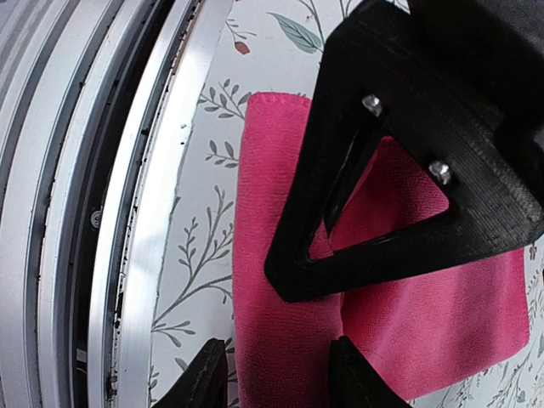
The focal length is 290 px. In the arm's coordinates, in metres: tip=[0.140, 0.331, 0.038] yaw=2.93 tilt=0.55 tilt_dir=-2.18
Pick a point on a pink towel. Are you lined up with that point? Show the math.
Pink towel: at (431, 329)
Going straight down, the gripper lands at: (277, 350)
Error right in the image ≈ 0.090 m
Error up in the image ≈ -0.016 m (as if seen from straight overhead; perspective puts the point's pixel above the landing spot)
Image right, in the arm's axes = (cos(yaw), sin(yaw)) = (cos(2.93), sin(2.93)) = (-0.978, 0.210)
Image up, in the arm's axes = (-sin(yaw), cos(yaw)) = (-0.210, -0.978)
Move = error right × image right + error up × image up = 0.090 × (-0.978, 0.210) + (-0.016) × (-0.210, -0.978) = (-0.085, 0.035) m
New position = tip + move = (0.140, 0.331) + (-0.085, 0.035) = (0.055, 0.366) m
Distance to move = √((-0.085)² + 0.035²) = 0.092 m
Lined up (within 0.02 m)? 0.092 ≥ 0.02, so no
